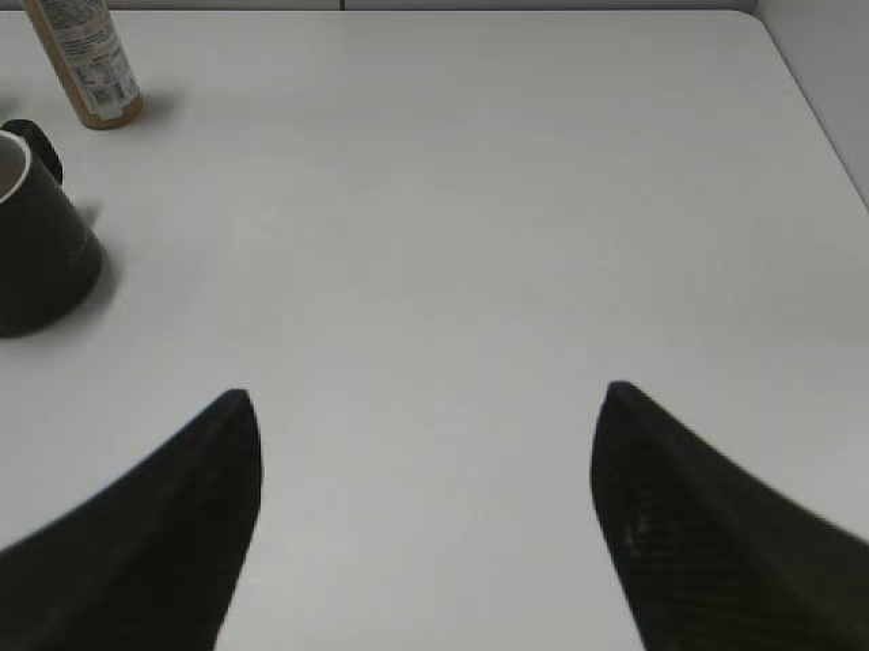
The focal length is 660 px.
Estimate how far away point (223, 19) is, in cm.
62.0
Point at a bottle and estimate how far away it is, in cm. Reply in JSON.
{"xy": [76, 33], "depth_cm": 46.4}
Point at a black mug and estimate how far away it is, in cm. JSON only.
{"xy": [49, 250], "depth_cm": 37.4}
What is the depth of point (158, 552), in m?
0.079
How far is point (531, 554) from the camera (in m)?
0.315
